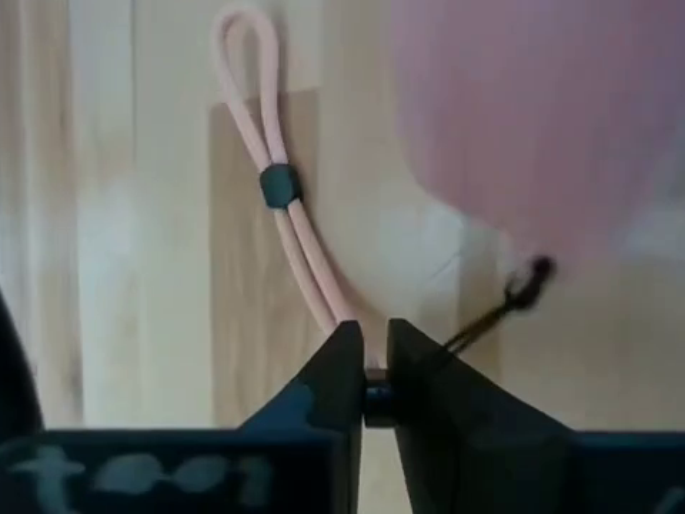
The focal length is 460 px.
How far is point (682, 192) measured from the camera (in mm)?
93

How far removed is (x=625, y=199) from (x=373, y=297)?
2.61 inches

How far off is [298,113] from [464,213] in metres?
0.060

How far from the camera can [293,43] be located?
141mm

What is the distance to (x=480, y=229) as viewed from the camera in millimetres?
115

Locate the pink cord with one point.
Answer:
(318, 259)

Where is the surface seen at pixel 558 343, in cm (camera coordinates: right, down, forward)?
(5.0, 2.0, 10.8)

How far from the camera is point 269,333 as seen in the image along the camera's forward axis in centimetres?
15.5

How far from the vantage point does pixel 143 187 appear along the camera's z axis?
184 millimetres

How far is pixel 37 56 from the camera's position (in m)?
0.219

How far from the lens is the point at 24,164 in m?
0.234

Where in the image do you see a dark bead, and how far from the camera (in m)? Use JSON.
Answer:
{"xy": [281, 186], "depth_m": 0.137}

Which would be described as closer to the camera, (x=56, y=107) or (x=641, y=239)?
(x=641, y=239)

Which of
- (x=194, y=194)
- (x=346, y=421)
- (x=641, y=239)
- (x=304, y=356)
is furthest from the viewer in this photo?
(x=194, y=194)

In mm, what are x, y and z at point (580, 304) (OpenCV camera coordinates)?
(54, 11, 105)

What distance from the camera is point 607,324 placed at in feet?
0.335

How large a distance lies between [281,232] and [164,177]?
0.066m

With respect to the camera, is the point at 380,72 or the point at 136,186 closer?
the point at 380,72

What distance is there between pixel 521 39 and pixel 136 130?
0.146 metres
